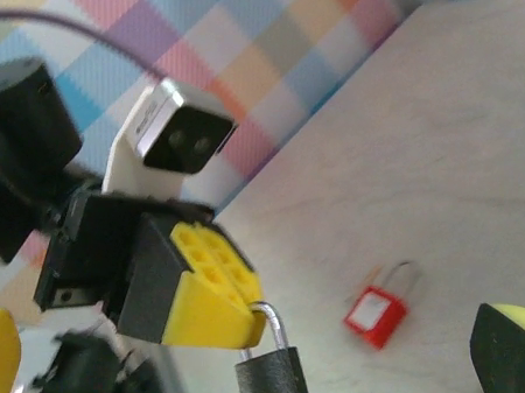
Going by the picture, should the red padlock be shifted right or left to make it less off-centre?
left

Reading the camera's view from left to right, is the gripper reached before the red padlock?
yes

